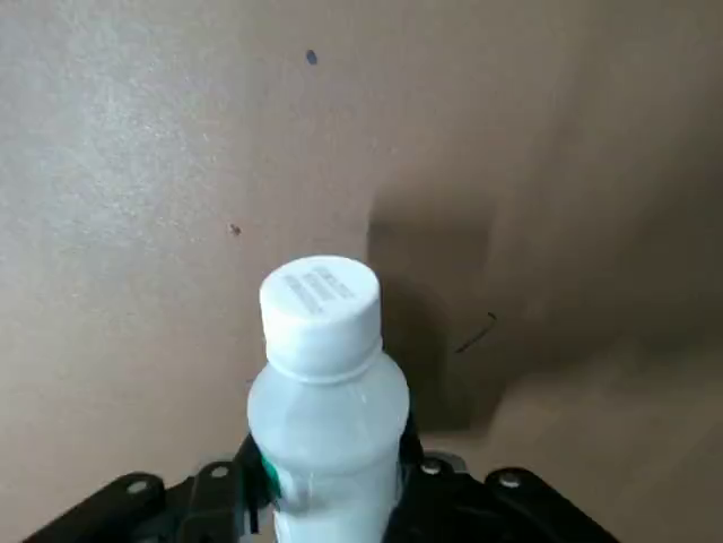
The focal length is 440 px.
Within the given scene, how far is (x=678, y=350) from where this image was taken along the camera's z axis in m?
0.139

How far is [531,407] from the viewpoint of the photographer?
161 millimetres

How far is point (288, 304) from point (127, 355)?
0.368 ft

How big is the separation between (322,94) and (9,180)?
0.106 m

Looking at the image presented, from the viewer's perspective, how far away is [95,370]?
18.1 centimetres

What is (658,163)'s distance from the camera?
11.0 cm

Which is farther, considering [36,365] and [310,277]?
[36,365]

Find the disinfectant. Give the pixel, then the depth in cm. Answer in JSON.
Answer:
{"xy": [328, 420], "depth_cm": 10.2}

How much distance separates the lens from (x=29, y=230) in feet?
0.483

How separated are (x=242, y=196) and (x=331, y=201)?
27 millimetres

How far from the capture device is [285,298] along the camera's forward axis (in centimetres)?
10.0

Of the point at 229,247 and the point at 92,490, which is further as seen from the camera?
the point at 92,490

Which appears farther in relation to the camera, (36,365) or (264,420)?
(36,365)

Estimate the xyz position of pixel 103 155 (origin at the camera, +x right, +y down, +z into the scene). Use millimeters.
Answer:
(-77, -35, 129)

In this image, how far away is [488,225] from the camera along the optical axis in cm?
12.5

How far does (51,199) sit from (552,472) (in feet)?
0.691

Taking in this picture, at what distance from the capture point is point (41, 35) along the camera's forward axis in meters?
0.113

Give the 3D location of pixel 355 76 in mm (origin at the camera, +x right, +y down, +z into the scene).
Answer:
(-2, -49, 109)
